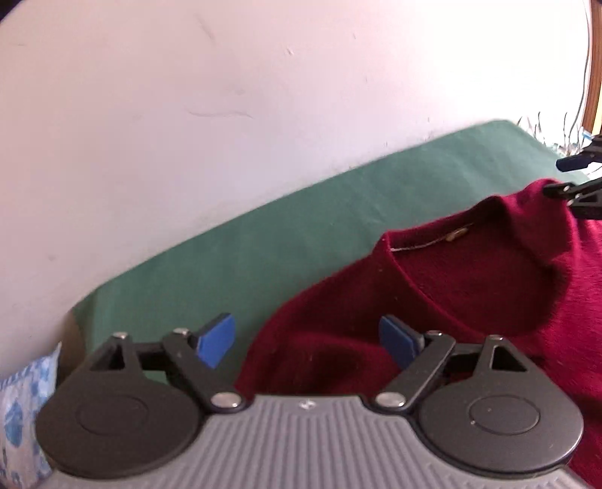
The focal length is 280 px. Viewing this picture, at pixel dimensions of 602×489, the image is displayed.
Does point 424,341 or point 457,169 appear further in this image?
point 457,169

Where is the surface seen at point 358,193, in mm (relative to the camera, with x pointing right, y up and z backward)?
(67, 63, -329)

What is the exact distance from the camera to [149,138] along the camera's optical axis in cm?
25.7

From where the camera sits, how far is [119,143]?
24.5 cm

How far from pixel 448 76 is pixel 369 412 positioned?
1.458 ft

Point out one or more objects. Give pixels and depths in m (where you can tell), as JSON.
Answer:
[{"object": "white wall", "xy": [226, 113], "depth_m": 0.274}, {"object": "blue-and-white patterned fabric", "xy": [23, 406]}, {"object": "red sweater", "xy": [489, 293], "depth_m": 0.193}, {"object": "green sheet", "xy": [233, 263], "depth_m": 0.288}]

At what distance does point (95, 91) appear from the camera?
0.647 ft

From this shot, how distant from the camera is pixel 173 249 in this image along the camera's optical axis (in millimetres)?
327

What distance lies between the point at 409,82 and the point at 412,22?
0.300 feet

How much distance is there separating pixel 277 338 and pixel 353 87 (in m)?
0.293

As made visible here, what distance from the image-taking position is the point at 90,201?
26.7cm

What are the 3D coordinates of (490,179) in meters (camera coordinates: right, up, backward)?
(0.247, 0.087, -0.299)

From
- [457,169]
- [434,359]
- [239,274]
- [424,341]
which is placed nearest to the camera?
[434,359]

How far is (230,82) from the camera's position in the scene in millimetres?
253

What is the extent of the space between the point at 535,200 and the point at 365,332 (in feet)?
0.788

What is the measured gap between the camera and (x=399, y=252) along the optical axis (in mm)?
244

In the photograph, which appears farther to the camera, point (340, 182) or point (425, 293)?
point (340, 182)

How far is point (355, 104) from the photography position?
31.6 cm
